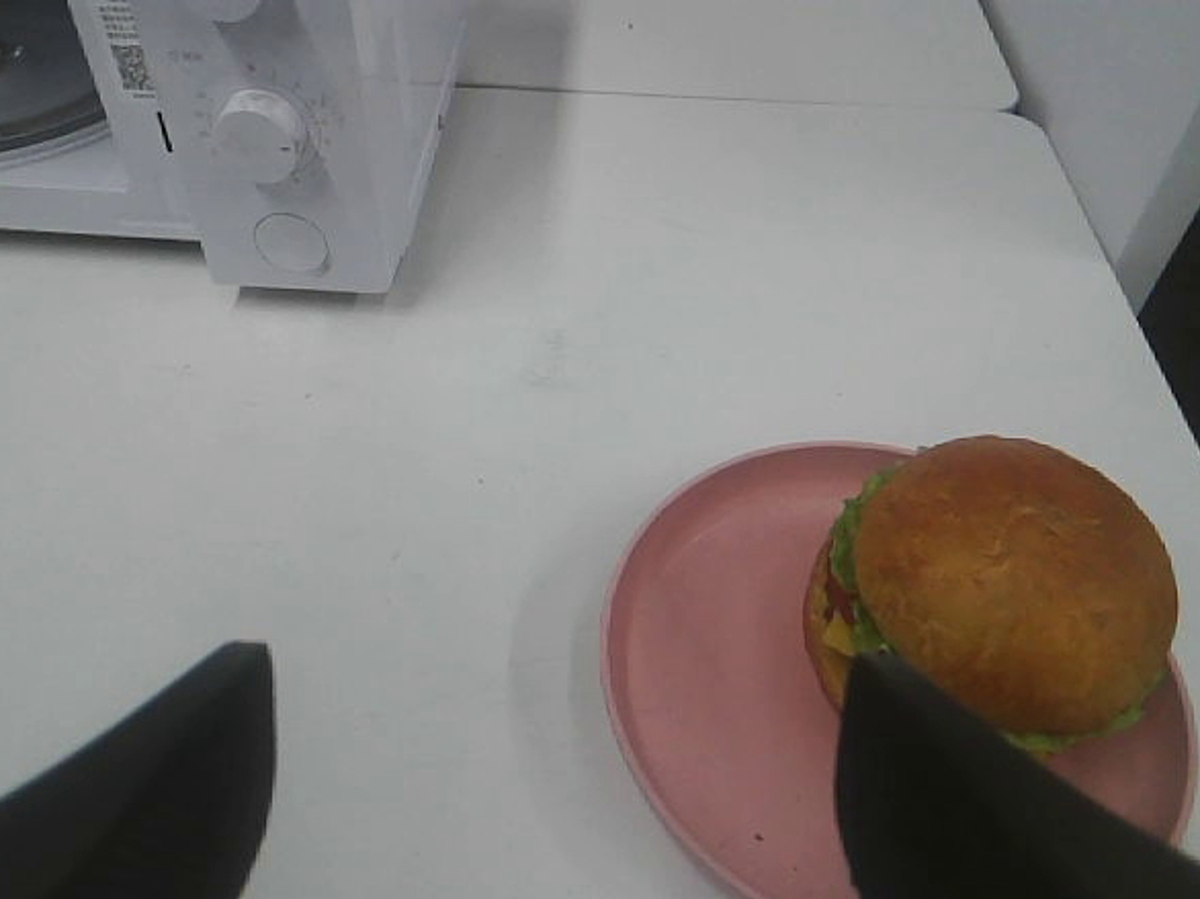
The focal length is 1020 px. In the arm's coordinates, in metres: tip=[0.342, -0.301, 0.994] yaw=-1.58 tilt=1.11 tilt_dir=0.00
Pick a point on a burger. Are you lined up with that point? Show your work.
Burger: at (998, 582)
Spot straight below the gripper: below the image
Gap right in the image ≈ 0.135 m
Gap up in the image ≈ 0.126 m
Image right, in the arm's axes = (cos(yaw), sin(yaw)) = (cos(-1.58), sin(-1.58)) = (-0.009, -1.000)
Image up, in the arm's axes = (-sin(yaw), cos(yaw)) = (1.000, -0.009)
Move = gap right × image right + gap up × image up = 0.135 × (-0.009, -1.000) + 0.126 × (1.000, -0.009) = (0.125, -0.136) m
Target = tip + move = (0.342, -0.301) + (0.125, -0.136) = (0.467, -0.437) m
Distance to move = √(0.125² + (-0.136)²) = 0.185 m
Lined up (within 0.02 m)? 0.185 ≥ 0.02, so no
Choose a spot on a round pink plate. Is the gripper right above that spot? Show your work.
Round pink plate: at (701, 654)
Spot straight below the gripper: below the image
Gap right in the image ≈ 0.056 m
Gap up in the image ≈ 0.156 m
Image right, in the arm's axes = (cos(yaw), sin(yaw)) = (cos(-1.58), sin(-1.58)) = (-0.009, -1.000)
Image up, in the arm's axes = (-sin(yaw), cos(yaw)) = (1.000, -0.009)
Move = gap right × image right + gap up × image up = 0.056 × (-0.009, -1.000) + 0.156 × (1.000, -0.009) = (0.155, -0.057) m
Target = tip + move = (0.342, -0.301) + (0.155, -0.057) = (0.497, -0.358) m
Distance to move = √(0.155² + (-0.057)²) = 0.165 m
Lined up (within 0.02 m)? 0.165 ≥ 0.02, so no
